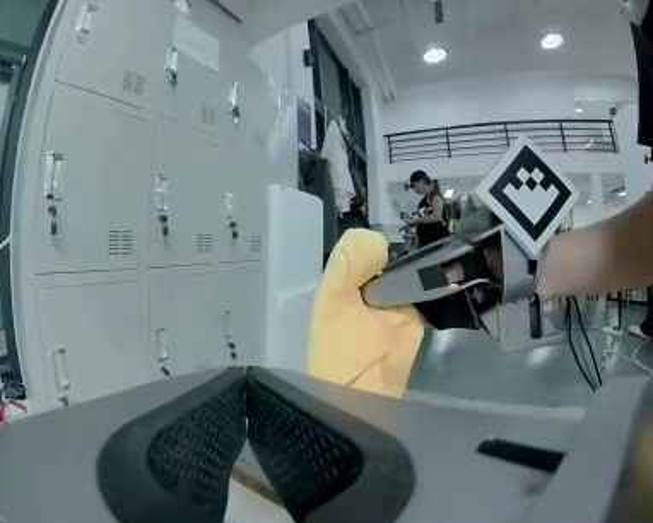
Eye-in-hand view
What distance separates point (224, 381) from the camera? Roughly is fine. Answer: That's 0.09 metres.
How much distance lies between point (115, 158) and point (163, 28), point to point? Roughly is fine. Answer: About 0.52 metres apart.
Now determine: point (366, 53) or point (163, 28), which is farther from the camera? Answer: I think point (366, 53).
